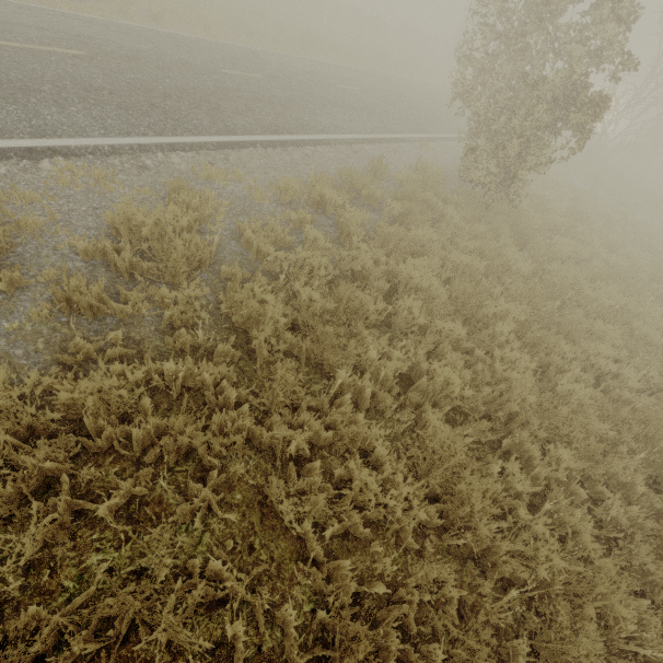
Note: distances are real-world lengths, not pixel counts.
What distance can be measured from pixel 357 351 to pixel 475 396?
63.9 inches

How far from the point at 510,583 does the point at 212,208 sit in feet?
20.3

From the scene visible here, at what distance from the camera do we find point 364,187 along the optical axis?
7678 mm

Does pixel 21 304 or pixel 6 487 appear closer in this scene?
pixel 6 487

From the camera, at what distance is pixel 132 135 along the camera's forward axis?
6.24 meters

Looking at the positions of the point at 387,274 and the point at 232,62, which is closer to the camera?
the point at 387,274

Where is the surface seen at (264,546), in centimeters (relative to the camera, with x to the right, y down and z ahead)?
(-57, 183, 293)

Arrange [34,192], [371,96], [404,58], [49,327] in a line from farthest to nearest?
1. [404,58]
2. [371,96]
3. [34,192]
4. [49,327]

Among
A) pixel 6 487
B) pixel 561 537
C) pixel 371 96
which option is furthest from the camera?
pixel 371 96

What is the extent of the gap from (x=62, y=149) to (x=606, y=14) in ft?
35.6

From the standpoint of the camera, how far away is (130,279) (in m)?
4.22

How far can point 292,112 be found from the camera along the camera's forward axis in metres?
9.74

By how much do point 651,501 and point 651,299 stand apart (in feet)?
22.0

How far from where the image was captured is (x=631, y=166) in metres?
25.9

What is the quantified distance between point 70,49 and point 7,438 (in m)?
9.09

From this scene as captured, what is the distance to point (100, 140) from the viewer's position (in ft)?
19.0

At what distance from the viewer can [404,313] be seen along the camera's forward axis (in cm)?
500

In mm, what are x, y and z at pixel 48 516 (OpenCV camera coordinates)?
(-1899, 1248, 2317)

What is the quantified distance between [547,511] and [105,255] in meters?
5.94

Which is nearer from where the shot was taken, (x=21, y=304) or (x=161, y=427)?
(x=161, y=427)

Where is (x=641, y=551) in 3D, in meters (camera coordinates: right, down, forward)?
(3.30, 2.35, 3.68)

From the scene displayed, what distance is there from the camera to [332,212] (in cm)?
680

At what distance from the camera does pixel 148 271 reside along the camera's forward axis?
170 inches
